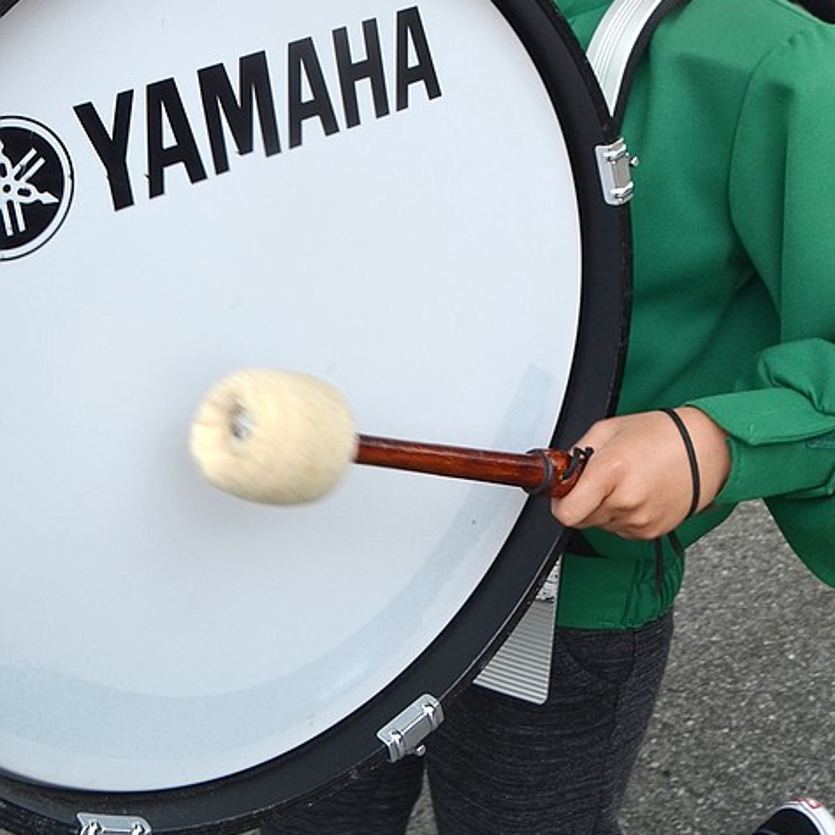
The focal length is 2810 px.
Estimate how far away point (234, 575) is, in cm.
162.8
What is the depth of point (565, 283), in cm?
174.4
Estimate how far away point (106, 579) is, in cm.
156.7
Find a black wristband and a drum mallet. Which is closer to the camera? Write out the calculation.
Black wristband: pixel (689, 456), depth: about 164.4 cm
Drum mallet: pixel (324, 443), depth: about 147.6 cm
Comparison: 147.6 < 164.4
Closer to the camera: drum mallet
